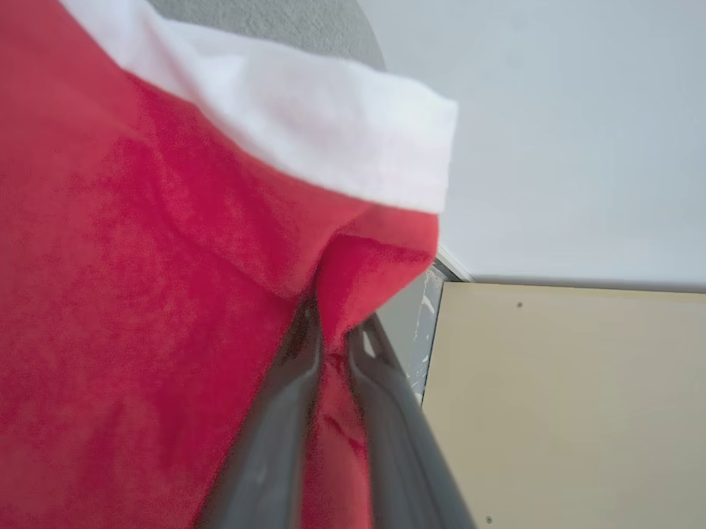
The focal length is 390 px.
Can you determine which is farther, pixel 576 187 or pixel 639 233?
pixel 639 233

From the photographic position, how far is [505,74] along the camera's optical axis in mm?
424

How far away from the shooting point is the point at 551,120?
1.542ft

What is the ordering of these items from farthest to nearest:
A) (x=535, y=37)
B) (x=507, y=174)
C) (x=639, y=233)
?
(x=639, y=233) > (x=507, y=174) > (x=535, y=37)

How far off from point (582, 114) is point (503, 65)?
0.393ft

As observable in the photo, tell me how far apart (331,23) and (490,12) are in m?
0.207

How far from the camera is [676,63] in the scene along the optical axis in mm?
368

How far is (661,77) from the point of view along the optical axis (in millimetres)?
385

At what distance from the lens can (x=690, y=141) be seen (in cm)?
44.6

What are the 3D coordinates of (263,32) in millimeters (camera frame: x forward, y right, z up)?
(192, -43, 112)

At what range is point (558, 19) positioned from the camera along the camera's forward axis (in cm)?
35.9

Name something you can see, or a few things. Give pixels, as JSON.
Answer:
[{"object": "red garment", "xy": [43, 299]}]

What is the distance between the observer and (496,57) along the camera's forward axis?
0.407 metres

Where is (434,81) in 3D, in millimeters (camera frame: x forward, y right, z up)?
(450, 93, 208)

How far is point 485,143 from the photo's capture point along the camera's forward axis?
53.2 centimetres

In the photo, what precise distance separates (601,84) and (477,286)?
613 mm

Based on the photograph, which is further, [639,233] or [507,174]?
[639,233]

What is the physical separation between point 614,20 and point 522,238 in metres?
0.453
